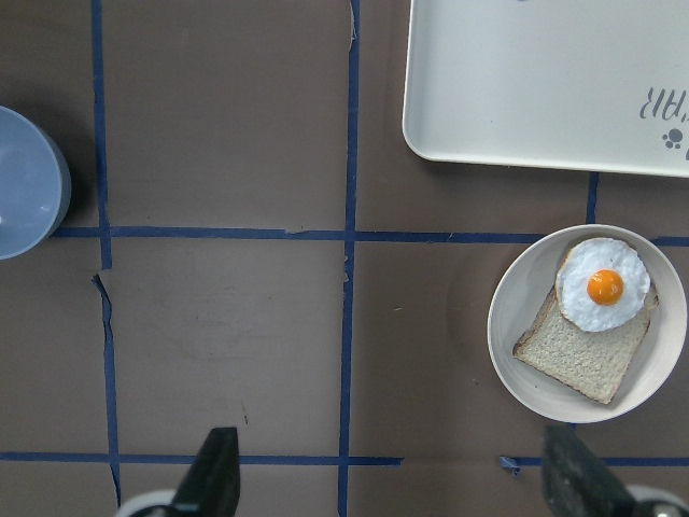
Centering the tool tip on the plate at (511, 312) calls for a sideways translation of 15 cm to the right.
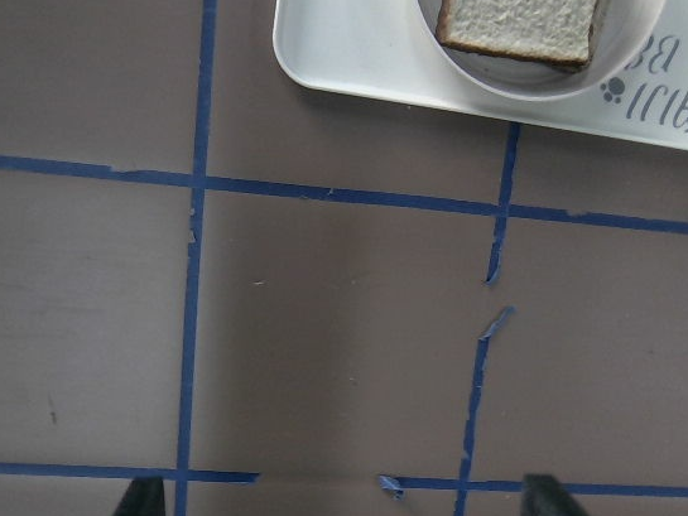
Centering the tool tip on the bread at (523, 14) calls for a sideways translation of 15 cm to the right.
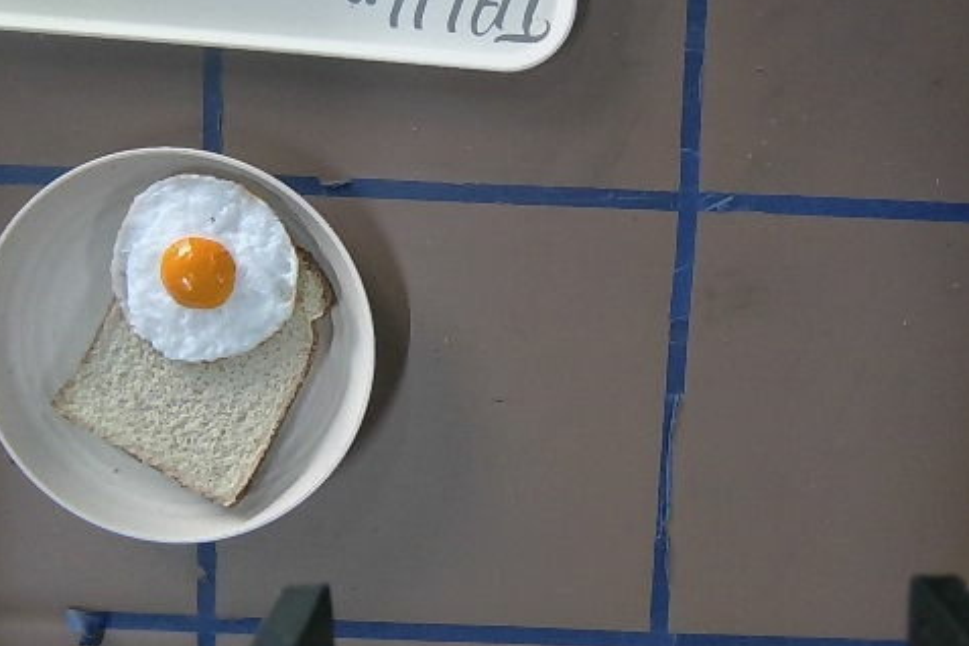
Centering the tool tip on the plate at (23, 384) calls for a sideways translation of 28 cm to the left.
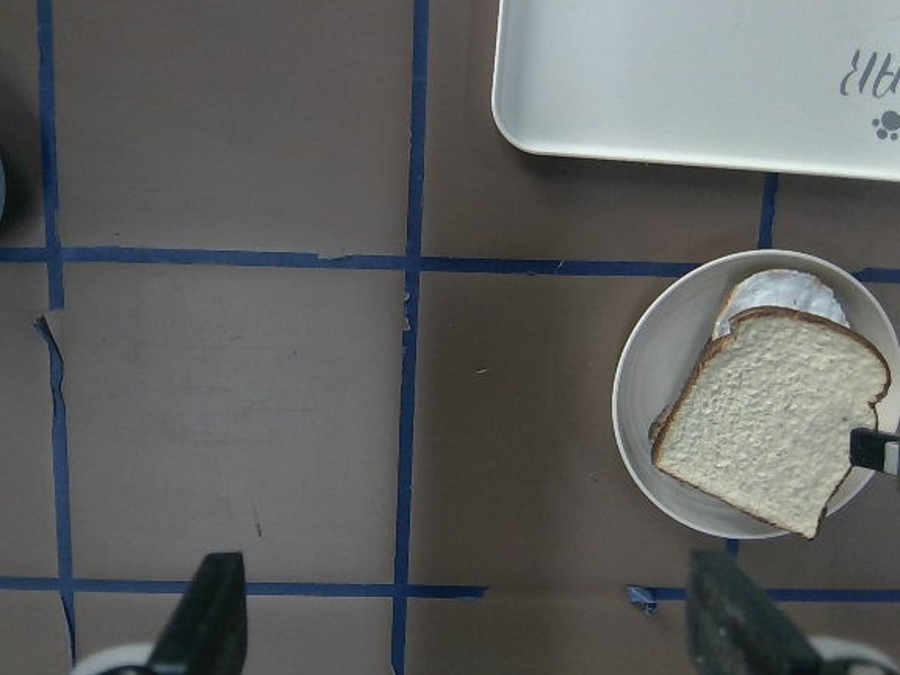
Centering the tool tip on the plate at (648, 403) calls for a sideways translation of 16 cm to the right.
